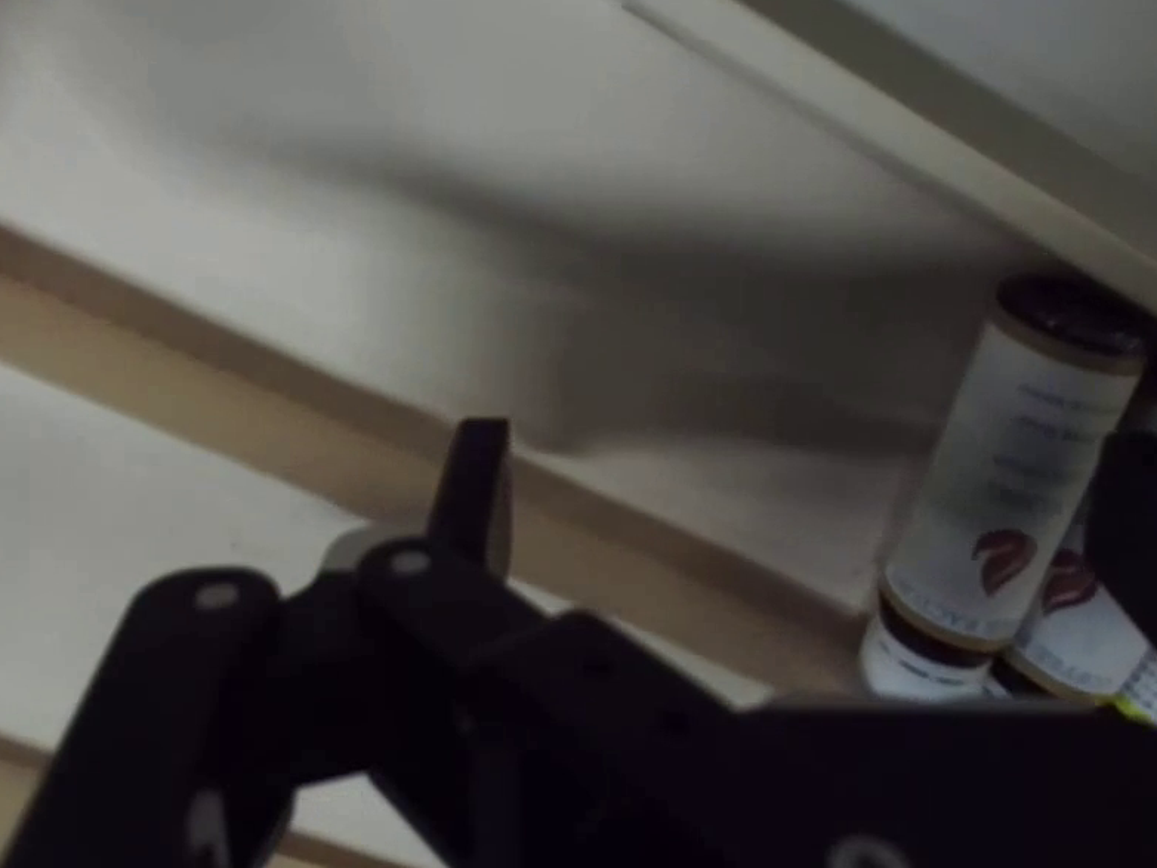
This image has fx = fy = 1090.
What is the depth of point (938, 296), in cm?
17.3
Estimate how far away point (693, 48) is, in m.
0.15
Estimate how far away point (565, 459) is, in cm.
18.0
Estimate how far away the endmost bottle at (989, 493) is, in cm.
16.5
